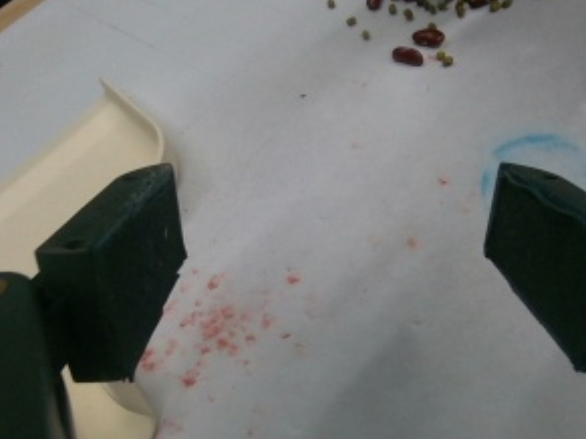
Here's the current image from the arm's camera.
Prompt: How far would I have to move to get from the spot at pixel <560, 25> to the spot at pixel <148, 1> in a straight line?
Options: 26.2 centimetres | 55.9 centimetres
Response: 26.2 centimetres

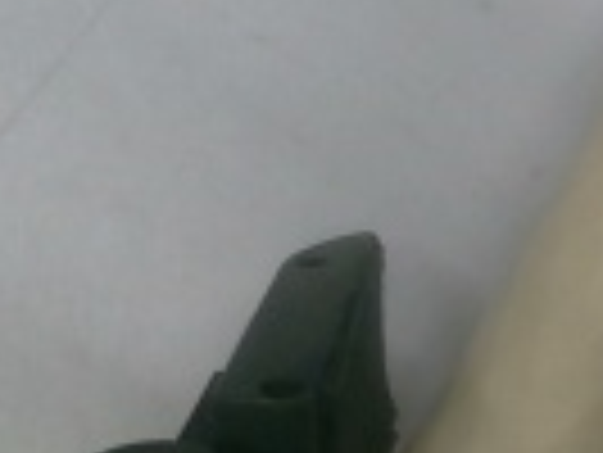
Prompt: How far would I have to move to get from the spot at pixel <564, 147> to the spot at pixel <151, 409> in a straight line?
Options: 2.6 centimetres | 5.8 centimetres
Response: 5.8 centimetres

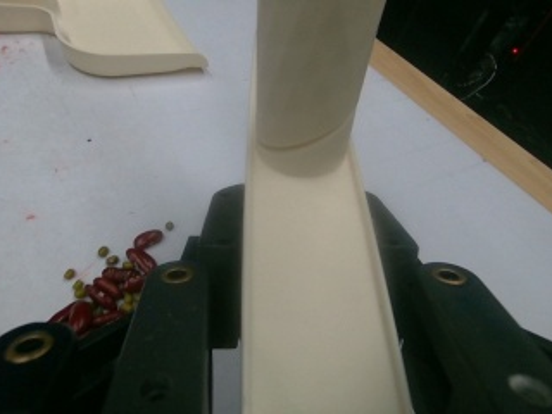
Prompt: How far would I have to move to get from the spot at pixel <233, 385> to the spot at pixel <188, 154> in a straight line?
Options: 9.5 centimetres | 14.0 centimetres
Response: 14.0 centimetres

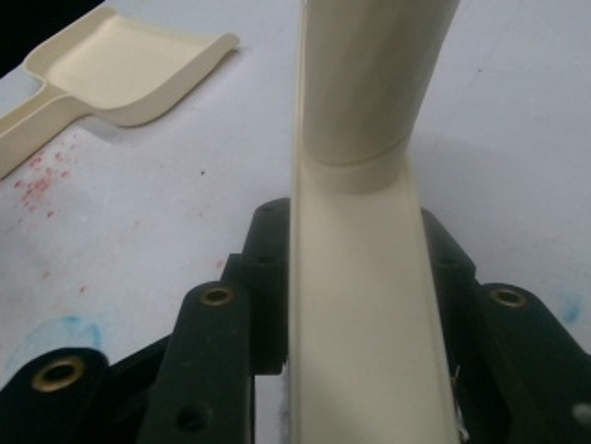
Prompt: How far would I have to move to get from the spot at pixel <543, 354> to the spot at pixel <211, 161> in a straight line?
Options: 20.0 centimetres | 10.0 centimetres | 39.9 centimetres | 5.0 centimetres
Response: 20.0 centimetres

